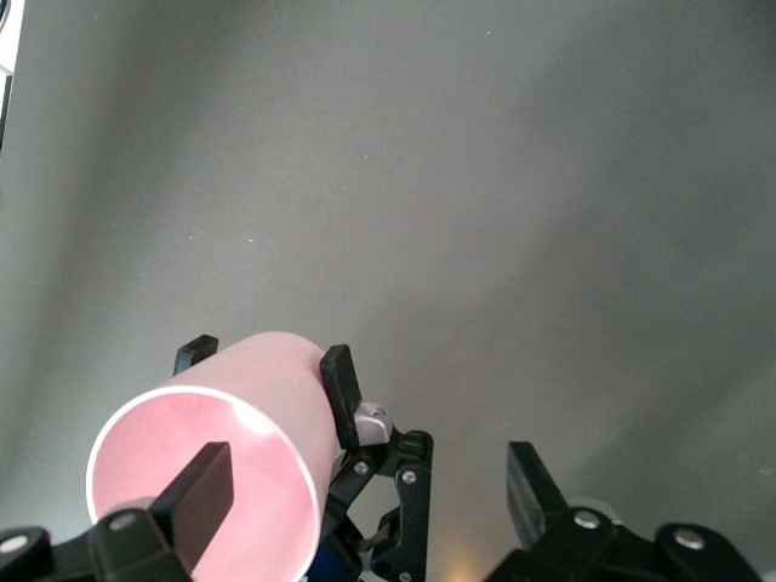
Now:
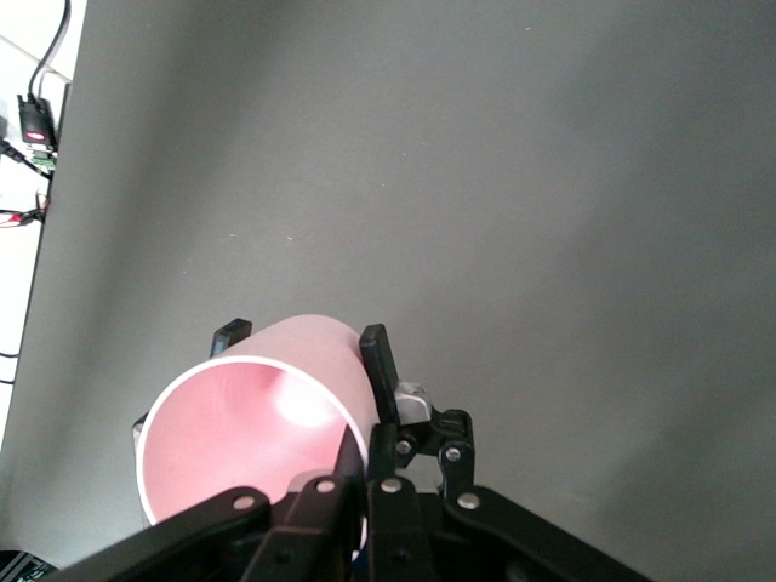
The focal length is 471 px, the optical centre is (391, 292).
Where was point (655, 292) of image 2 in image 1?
[615, 296]
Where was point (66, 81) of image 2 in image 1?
[7, 73]
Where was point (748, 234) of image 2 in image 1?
[703, 240]
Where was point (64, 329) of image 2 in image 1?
[15, 332]
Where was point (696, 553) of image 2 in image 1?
hidden
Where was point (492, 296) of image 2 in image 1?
[457, 299]
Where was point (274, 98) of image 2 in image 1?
[232, 97]
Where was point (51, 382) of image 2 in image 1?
[3, 387]
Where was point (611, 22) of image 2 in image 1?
[571, 28]
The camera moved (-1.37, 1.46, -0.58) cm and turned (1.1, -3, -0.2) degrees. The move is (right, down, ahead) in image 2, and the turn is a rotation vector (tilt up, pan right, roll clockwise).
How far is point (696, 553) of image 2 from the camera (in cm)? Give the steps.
In image 1: hidden, so can't triangulate
Depth: about 67.1 cm
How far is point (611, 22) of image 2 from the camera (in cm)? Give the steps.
In image 1: (571, 28)
Lens distortion: small
With the camera's turn undone = (571, 28) rotated by (-1.1, 3, 0.2) degrees = (599, 35)
Shift in y = 35 - 22 = 13 px
Pixels from centre = 35 - 292 = -257 px
Depth = (focal length * move down - pixels from centre * move ahead) / shift = (471 * 1.46 - (-257) * (-0.58)) / 13 = (687.66 - 149.06) / 13 = 538.6 / 13 = 41.4 cm
